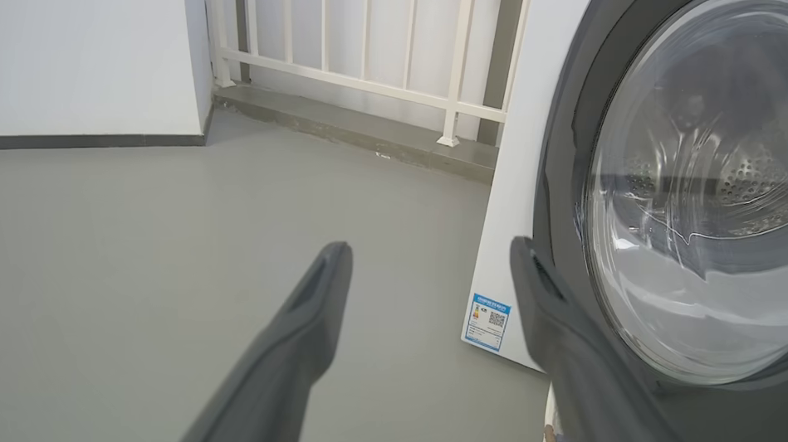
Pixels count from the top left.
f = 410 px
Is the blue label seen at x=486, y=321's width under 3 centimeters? No
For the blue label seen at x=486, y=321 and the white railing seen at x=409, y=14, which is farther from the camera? The white railing
